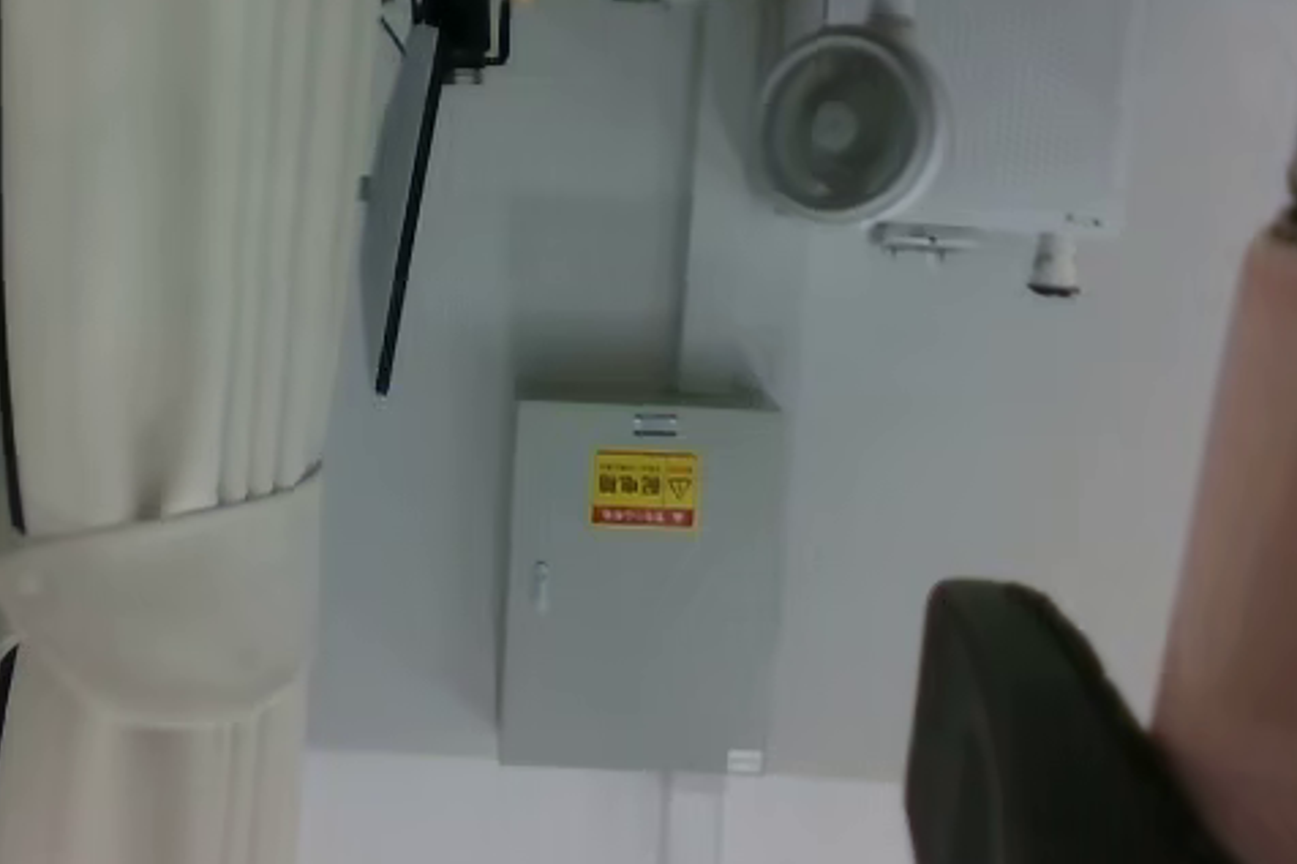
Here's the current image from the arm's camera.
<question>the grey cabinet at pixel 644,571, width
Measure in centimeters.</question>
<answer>58.4 cm</answer>
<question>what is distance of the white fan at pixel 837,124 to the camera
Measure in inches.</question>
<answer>110.4 in</answer>
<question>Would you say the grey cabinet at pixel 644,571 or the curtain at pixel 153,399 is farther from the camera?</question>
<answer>The grey cabinet</answer>
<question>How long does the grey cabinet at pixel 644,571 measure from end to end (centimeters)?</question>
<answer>86.9 cm</answer>
